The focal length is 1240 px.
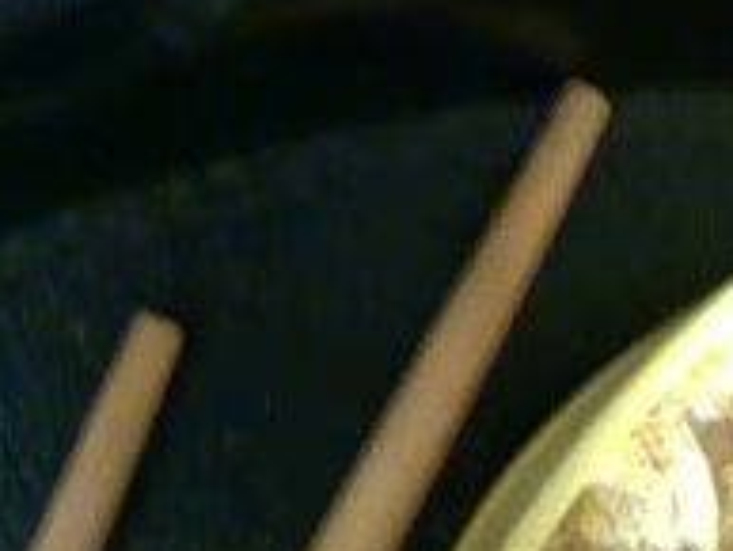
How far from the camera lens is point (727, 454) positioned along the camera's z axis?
3.98 inches

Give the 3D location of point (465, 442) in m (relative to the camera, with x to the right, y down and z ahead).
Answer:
(0.009, 0.015, 0.113)

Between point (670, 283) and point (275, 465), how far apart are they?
1.57 inches

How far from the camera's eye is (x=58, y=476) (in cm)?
10.9

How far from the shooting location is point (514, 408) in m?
0.114

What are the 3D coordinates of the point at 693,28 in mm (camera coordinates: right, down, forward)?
(29, -22, 108)

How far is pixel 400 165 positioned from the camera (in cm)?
11.1

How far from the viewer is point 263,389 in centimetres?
11.1

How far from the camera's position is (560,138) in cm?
11.1

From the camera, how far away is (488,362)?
11.3 cm

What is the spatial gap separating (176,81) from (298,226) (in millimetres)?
17

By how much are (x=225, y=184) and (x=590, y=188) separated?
3.3cm

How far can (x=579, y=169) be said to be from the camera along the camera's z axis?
0.365 ft

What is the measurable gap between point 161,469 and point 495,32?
0.048m

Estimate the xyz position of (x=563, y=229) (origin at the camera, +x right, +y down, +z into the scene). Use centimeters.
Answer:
(1.8, -0.4, 11.2)

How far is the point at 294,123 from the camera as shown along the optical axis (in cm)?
10.8
